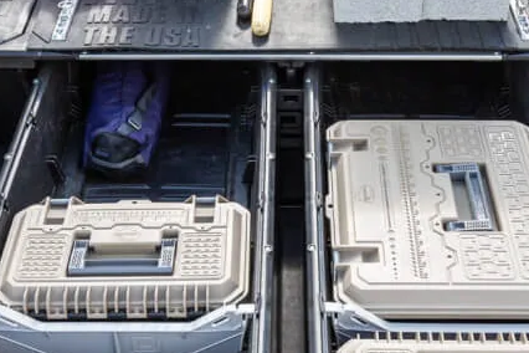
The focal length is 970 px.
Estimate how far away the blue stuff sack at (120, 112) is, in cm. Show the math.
Edges: (134, 63), (114, 175)
Real size ≈ 36.4 cm
Size in pixels = √((134 - 114)² + (175 - 63)²) = 114 px
Depth = focal length · real size / size in pixels = 970 · 36.4 / 114 = 309.7 cm
